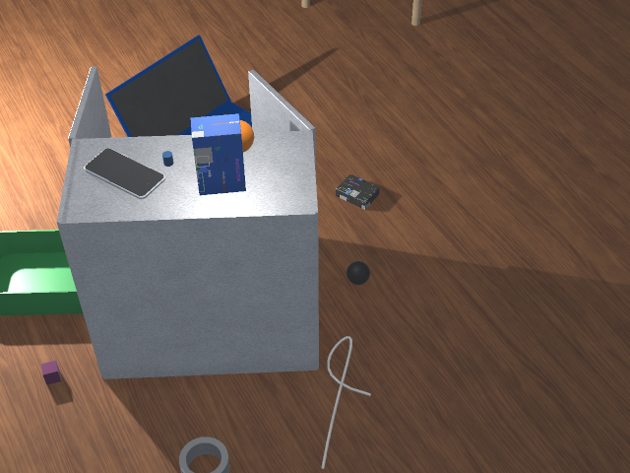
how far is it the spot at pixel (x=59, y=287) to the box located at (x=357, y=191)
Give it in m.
0.82 meters

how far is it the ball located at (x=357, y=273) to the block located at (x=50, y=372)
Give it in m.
0.77 meters

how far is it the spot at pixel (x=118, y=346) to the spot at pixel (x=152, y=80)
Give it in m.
0.90 meters

